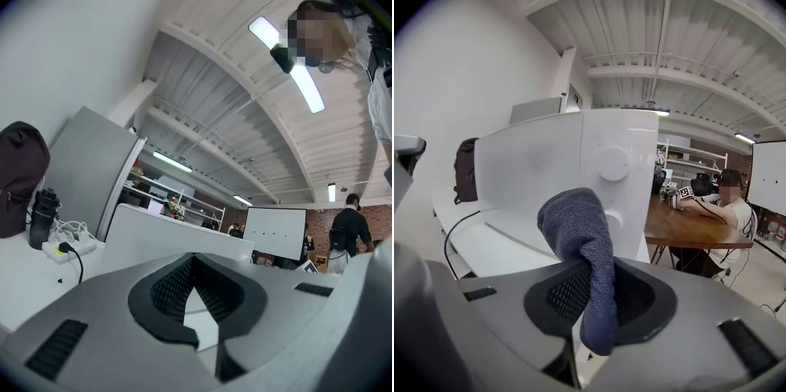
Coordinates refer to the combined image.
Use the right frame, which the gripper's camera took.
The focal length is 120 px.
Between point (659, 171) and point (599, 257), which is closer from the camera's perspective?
point (599, 257)

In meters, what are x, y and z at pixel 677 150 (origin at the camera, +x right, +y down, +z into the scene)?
(2.523, -1.353, 2.664)

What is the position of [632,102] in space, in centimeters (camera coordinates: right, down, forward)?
(108.7, -256.7, 248.0)

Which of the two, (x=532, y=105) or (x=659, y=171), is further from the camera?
(x=659, y=171)

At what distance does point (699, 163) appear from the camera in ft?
8.965

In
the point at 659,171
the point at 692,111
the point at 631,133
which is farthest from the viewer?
the point at 692,111

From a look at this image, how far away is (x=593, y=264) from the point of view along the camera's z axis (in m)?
0.089

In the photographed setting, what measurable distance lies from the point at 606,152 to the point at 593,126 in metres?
0.039

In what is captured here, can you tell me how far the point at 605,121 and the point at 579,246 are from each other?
13.6cm

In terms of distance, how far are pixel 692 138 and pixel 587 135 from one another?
4606 mm

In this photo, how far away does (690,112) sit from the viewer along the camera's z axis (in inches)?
82.18

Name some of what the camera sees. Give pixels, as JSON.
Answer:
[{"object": "cloth", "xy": [580, 229]}]

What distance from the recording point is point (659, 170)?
4.360 feet

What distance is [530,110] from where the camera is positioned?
77.4 centimetres

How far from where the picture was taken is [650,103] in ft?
6.041

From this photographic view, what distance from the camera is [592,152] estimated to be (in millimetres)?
133

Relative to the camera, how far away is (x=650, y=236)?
1.138ft

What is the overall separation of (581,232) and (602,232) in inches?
0.69
